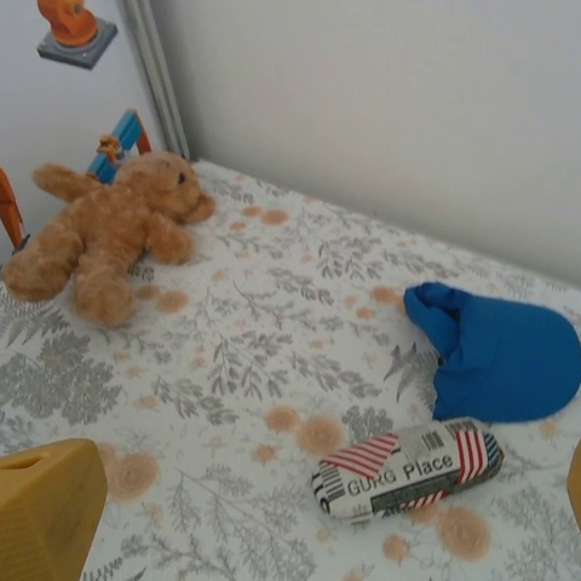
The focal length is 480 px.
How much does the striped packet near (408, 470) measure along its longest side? 16.1 cm.
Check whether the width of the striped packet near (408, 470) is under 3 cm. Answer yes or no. No.
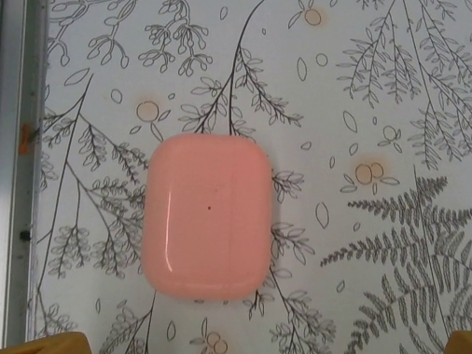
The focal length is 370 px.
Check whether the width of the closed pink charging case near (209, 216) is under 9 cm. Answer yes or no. Yes.
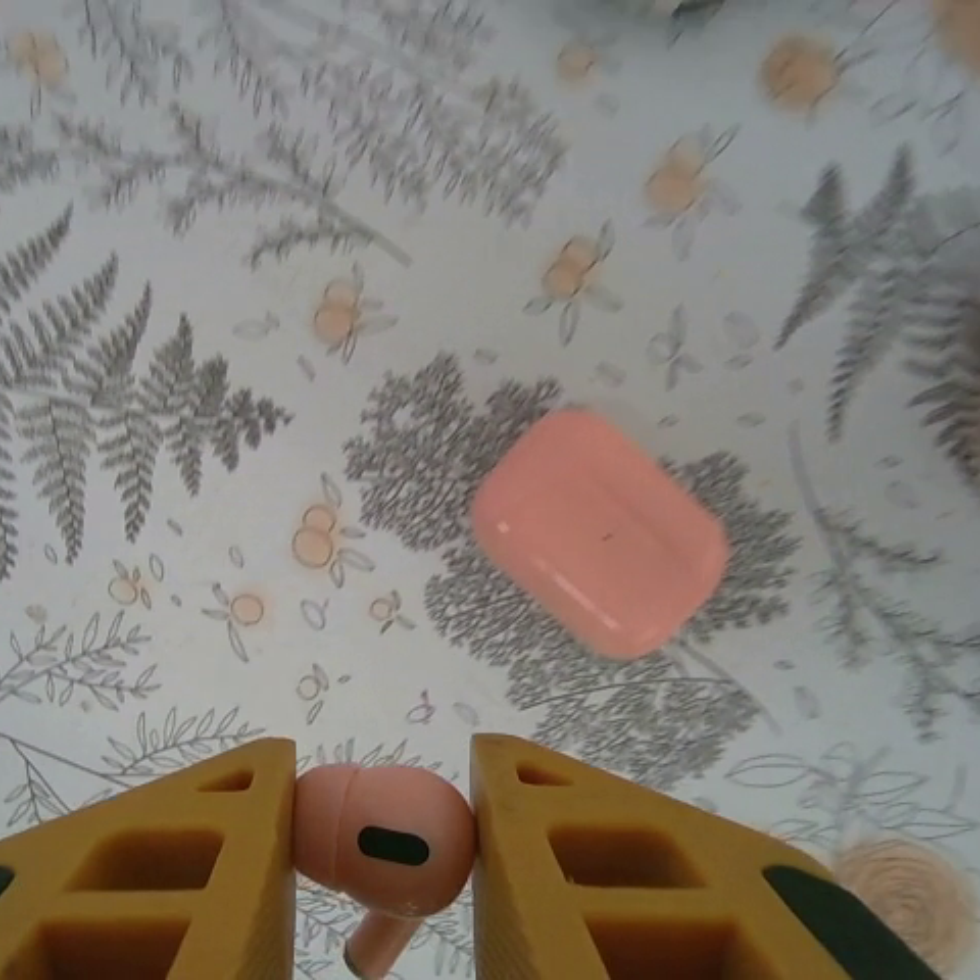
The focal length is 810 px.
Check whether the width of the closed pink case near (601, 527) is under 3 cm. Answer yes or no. No.
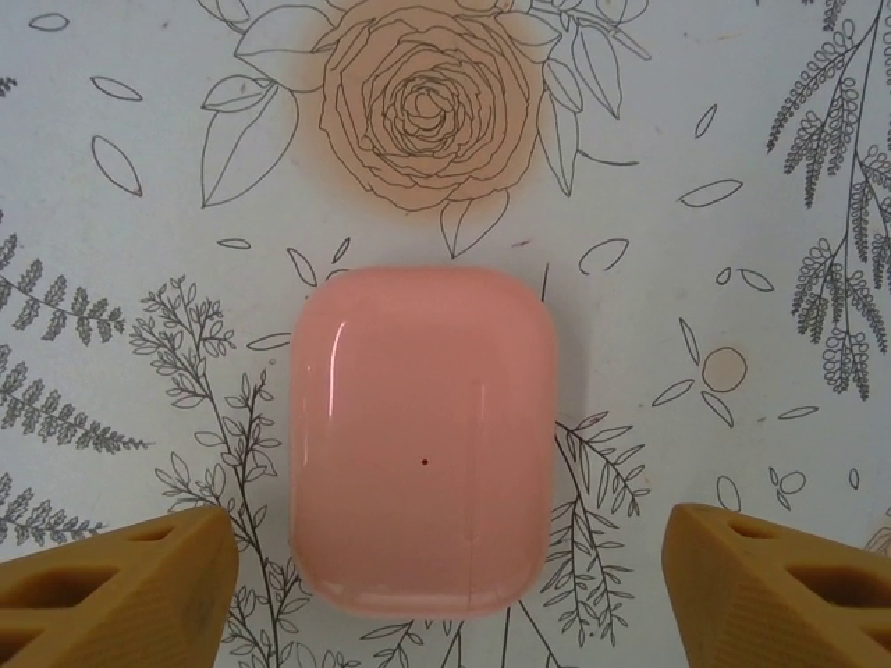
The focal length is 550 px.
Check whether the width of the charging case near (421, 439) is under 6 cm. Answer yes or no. Yes.
